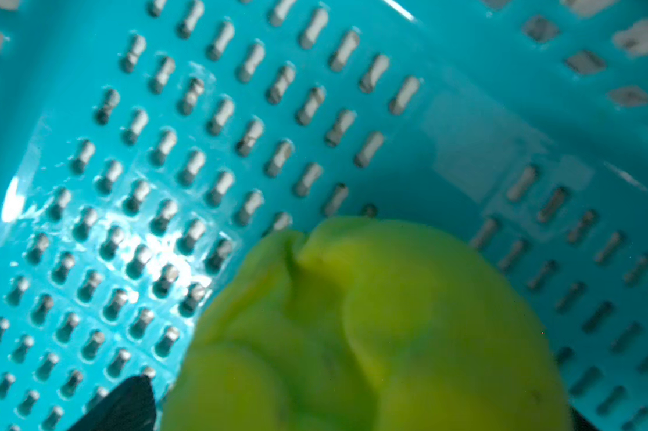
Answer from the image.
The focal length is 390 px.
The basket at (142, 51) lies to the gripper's left.
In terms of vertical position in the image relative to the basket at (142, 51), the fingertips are further down.
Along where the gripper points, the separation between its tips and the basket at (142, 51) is 42 millimeters.
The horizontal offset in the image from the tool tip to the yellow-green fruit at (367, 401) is 6 millimeters to the right.
